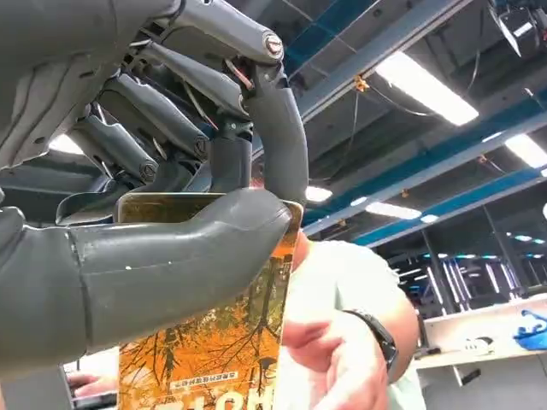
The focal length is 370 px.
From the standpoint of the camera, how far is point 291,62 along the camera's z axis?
7.563 feet

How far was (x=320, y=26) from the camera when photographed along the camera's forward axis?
7.168 feet

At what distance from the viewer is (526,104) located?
307.9 centimetres

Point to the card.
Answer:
(219,341)

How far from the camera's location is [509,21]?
151.8 cm

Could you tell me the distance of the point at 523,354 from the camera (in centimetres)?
183.0

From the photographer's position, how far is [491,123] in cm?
323.8

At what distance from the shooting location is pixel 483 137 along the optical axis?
127.93 inches
